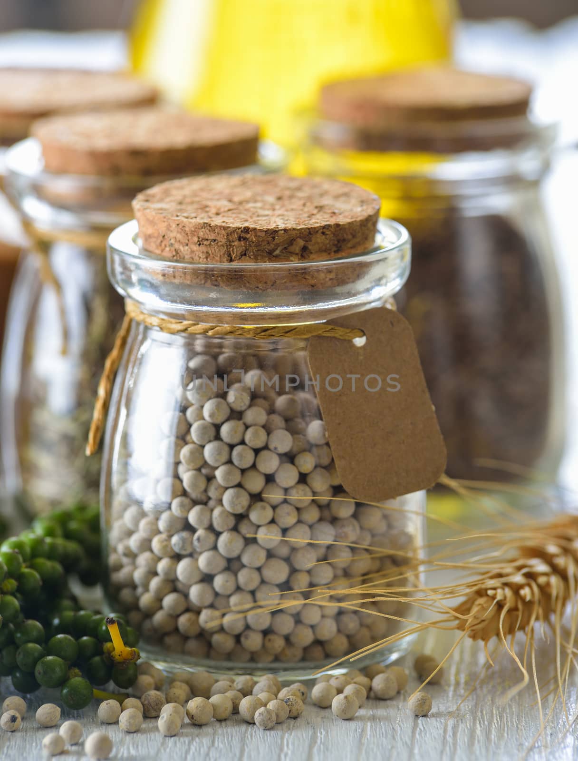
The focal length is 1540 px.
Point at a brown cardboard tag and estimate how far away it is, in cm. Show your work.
Pixel: (378, 407)
Edge pixels: (355, 314), (399, 495)
Apparent size = √((399 − 355)² + (495 − 314)²) = 186 px
True size ≈ 3.5 cm
Distance = focal length × true size / apparent size = 1540 × 3.5 / 186 = 29.0 cm
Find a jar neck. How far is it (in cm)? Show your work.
Pixel: (258, 284)
Edge pixels: (114, 286), (404, 281)
Apparent size = √((404 − 114)² + (286 − 281)²) = 290 px
True size ≈ 5.2 cm
Distance = focal length × true size / apparent size = 1540 × 5.2 / 290 = 27.6 cm
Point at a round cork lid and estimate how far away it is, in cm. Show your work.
Pixel: (255, 220)
Edge pixels: (137, 220), (376, 218)
Apparent size = √((376 − 137)² + (220 − 218)²) = 239 px
True size ≈ 4.4 cm
Distance = focal length × true size / apparent size = 1540 × 4.4 / 239 = 28.4 cm
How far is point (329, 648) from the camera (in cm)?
28.9
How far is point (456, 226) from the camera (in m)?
0.358
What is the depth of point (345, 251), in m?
0.280
